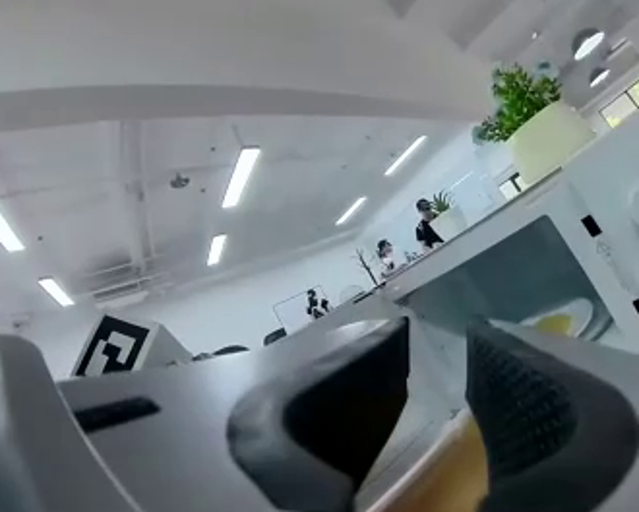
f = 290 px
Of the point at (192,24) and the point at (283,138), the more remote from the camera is the point at (283,138).
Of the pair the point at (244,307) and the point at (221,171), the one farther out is the point at (244,307).
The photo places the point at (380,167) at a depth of 16 ft.
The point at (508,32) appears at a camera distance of 8 ft.
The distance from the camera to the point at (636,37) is 7 ft.
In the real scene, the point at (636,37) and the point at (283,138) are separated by 21 ft, point to point.
